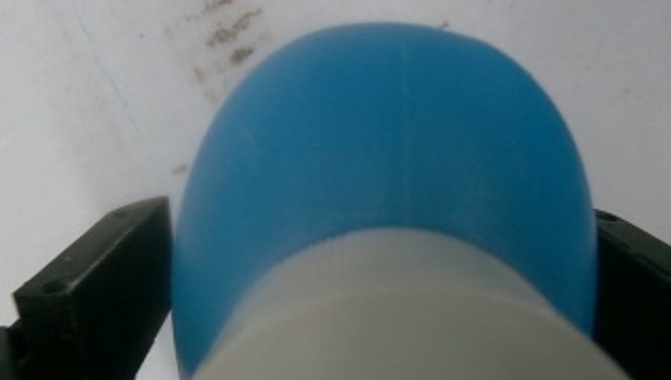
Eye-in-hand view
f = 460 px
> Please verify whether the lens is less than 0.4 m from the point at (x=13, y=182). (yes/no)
yes
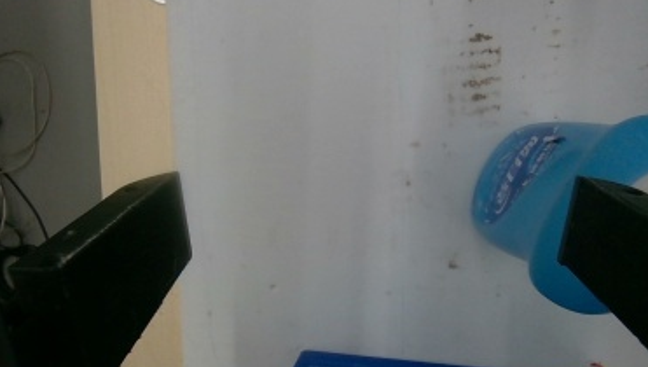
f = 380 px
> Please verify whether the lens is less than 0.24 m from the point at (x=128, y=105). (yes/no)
no
